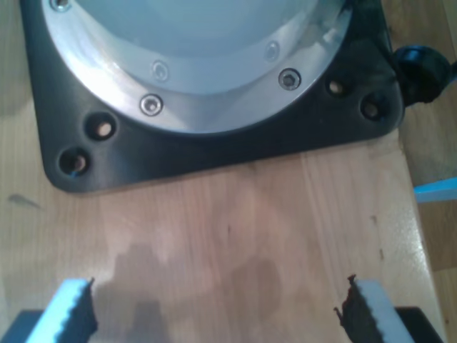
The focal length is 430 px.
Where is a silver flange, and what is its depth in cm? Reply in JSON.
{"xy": [201, 64], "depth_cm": 11.4}
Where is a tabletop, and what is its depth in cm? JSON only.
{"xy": [243, 236], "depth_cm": 17.9}
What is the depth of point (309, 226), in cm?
18.0
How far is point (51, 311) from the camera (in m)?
0.11
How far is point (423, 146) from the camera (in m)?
1.01
